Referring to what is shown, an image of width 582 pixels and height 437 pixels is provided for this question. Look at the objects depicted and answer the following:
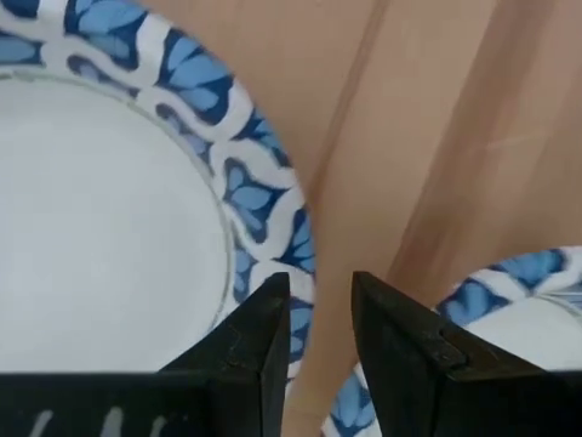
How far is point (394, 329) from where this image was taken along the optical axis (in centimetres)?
7.4

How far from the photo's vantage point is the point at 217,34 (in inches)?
5.59

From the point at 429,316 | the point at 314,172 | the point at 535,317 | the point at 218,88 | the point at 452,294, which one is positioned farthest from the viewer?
the point at 535,317

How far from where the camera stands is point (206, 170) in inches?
5.11

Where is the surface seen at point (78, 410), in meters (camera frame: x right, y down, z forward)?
(-0.019, 0.018, 0.035)

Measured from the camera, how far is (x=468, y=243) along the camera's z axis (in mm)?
172

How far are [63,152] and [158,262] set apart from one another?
1.91 inches

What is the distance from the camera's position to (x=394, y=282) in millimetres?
171

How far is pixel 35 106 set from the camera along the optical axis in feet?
0.402

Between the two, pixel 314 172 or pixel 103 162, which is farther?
pixel 314 172

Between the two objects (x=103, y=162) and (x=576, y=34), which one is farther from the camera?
(x=576, y=34)

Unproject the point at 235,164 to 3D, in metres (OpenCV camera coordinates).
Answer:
(-0.017, -0.017, 0.121)

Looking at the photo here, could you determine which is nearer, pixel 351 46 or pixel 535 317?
pixel 351 46

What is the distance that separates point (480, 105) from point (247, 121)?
0.105m

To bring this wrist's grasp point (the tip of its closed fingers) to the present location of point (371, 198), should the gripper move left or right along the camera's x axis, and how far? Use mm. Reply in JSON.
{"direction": "right", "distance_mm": 24}

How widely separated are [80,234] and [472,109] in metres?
0.159

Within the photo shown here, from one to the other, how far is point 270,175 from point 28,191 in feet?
0.280

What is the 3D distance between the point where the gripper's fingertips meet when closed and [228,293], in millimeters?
46

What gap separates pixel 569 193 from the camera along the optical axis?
175 mm

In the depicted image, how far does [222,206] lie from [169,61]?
48 mm

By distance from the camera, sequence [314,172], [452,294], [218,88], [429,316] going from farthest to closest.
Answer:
[314,172] → [452,294] → [218,88] → [429,316]

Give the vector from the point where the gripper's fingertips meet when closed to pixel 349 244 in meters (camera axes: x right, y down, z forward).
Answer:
(0.015, -0.009, 0.055)

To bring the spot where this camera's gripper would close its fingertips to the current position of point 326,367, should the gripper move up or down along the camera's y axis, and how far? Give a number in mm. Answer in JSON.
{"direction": "down", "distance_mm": 46}

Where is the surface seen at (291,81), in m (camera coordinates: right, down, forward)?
(0.000, -0.052, 0.149)

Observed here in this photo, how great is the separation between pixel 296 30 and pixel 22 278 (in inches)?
5.28

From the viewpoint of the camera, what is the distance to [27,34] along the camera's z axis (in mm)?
106

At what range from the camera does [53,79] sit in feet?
0.387
